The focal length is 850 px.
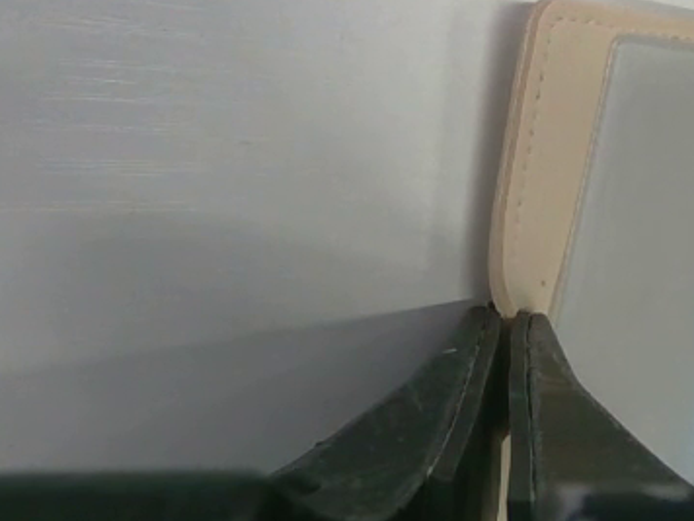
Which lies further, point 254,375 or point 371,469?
point 254,375

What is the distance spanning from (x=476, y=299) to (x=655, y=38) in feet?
0.187

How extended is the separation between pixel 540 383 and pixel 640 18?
0.250ft

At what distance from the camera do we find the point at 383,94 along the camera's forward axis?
0.132 meters

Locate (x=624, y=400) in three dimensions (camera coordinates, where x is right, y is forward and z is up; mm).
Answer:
(56, 166, -29)

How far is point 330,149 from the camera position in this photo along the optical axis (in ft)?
0.430

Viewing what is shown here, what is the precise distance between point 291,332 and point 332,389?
0.013 meters

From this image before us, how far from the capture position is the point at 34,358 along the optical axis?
0.125 metres

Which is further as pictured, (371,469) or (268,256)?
(268,256)

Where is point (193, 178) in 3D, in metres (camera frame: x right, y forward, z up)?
(-0.020, 0.125, 0.012)

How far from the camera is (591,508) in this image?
0.106ft

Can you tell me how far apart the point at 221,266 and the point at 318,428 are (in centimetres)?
3.3

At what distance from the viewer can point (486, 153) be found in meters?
0.141

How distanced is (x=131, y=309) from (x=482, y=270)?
0.057 m

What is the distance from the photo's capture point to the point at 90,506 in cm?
3.7

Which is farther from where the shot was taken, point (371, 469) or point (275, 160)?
point (275, 160)

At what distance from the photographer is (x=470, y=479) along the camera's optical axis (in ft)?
0.310

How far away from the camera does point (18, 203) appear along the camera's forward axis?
0.387 feet

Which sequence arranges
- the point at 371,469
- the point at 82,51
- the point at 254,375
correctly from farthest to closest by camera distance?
the point at 254,375 > the point at 82,51 > the point at 371,469

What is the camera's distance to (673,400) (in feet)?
0.561

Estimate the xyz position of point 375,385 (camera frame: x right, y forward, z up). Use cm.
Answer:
(0.5, 14.7, -2.1)

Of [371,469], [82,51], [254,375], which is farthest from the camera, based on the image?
[254,375]
